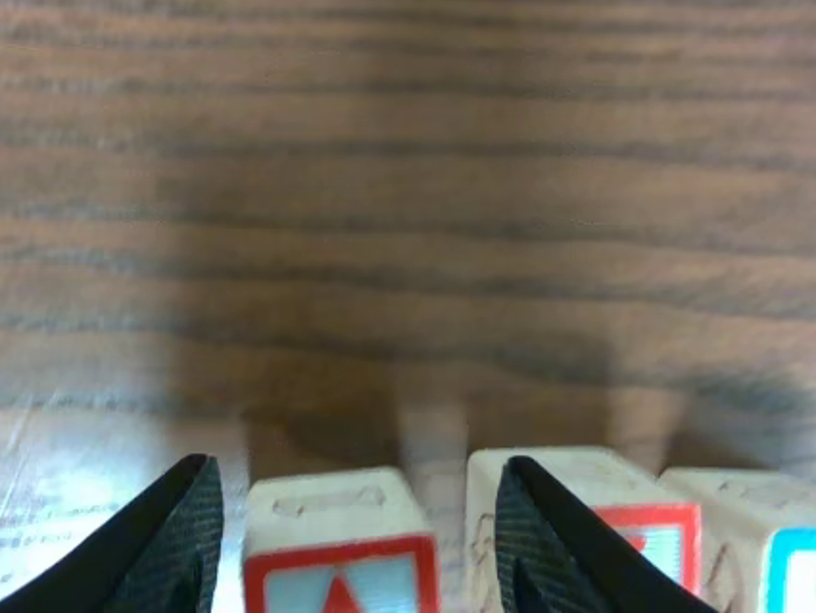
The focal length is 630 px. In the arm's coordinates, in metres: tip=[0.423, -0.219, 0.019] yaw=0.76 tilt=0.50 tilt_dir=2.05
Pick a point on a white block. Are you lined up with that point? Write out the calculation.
White block: pixel (338, 546)
Spot straight below the gripper: (329, 443)
Error right in the image ~ -0.002 m
Error up in the image ~ -0.006 m
Image right, in the arm's axes = (cos(yaw), sin(yaw)) = (cos(0.76), sin(0.76)) = (0.725, 0.689)
Image up, in the arm's axes = (-sin(yaw), cos(yaw)) = (-0.689, 0.725)
Move = error right * image right + error up * image up = -0.002 * (0.725, 0.689) + (-0.006) * (-0.689, 0.725) = (0.003, -0.006) m
New position = tip + move = (0.423, -0.219) + (0.003, -0.006) = (0.426, -0.225) m
Distance to move = sqrt(0.003**2 + (-0.006)**2) = 0.007 m
Lined up (within 0.02 m)? 0.007 < 0.02, so yes
